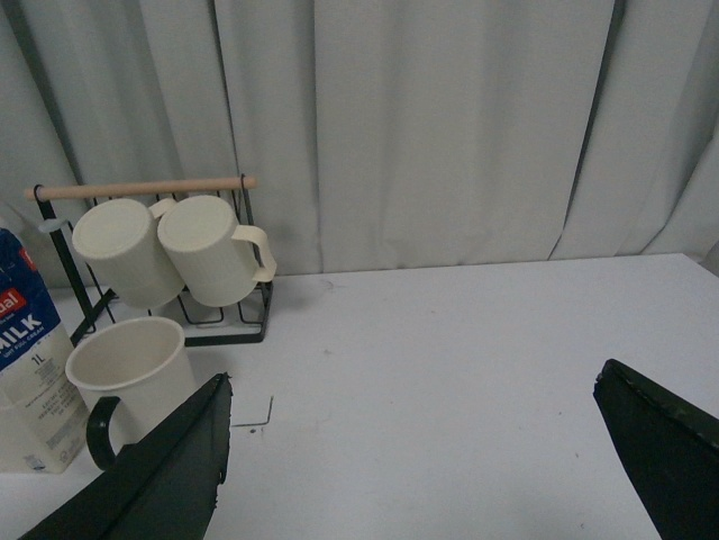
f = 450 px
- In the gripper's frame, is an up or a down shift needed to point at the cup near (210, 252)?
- down
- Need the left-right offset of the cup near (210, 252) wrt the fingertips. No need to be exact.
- left 150 millimetres
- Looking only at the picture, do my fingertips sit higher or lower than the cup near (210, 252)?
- lower
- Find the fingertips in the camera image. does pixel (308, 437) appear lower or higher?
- lower
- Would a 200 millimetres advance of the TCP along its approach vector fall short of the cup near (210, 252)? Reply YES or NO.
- YES
